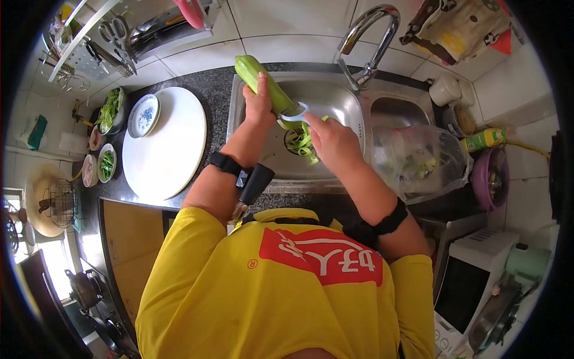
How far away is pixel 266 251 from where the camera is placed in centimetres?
20.7

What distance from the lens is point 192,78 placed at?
55.5 centimetres

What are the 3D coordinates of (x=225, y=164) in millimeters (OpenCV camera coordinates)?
(-98, -23, 298)

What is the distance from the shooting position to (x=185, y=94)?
538mm

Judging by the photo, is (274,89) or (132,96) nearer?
(274,89)

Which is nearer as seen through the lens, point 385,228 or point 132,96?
point 385,228

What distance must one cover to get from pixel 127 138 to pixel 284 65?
677mm

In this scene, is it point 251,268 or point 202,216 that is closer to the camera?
point 251,268

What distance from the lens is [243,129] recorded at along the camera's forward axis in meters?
0.314

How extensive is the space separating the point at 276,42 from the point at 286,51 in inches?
2.37

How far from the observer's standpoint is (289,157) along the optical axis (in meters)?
0.674

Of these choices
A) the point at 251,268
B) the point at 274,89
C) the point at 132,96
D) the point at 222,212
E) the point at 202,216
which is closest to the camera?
the point at 251,268

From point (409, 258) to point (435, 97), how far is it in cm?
65.3

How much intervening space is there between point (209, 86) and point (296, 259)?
23.92 inches

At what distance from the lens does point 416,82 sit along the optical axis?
0.540m

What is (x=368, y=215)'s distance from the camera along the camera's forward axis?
0.895 feet

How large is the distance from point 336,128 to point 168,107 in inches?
23.00

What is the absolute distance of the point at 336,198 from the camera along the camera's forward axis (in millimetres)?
506

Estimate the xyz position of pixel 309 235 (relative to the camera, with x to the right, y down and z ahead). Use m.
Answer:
(0.041, 0.092, 0.286)

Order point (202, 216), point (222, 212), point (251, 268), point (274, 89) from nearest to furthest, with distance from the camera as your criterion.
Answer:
point (251, 268), point (202, 216), point (222, 212), point (274, 89)

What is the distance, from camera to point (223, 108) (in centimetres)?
54.0

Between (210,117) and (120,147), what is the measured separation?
465 mm

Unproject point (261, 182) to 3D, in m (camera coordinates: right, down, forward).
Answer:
(-0.038, 0.007, 0.303)
